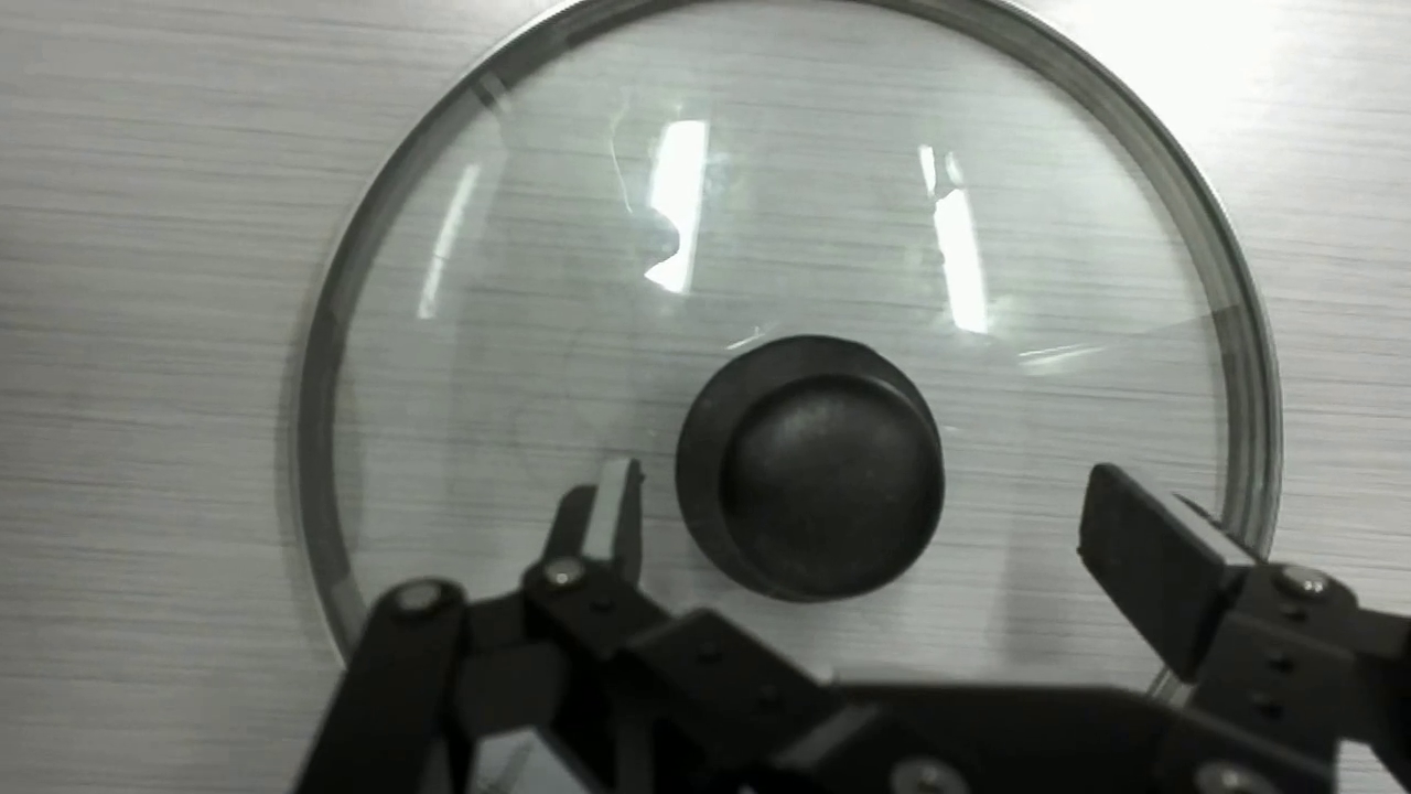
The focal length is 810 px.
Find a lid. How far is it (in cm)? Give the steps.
Location: (708, 183)
Endpoints: (316, 308), (1271, 353)
Apparent size = √((1271 − 316)² + (353 − 308)²) = 956 px
Real size ≈ 24.9 cm
Distance = focal length × real size ÷ apparent size = 810 × 24.9 ÷ 956 = 21.1 cm
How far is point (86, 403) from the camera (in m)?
0.206
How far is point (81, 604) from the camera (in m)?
0.210
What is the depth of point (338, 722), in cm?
8.7
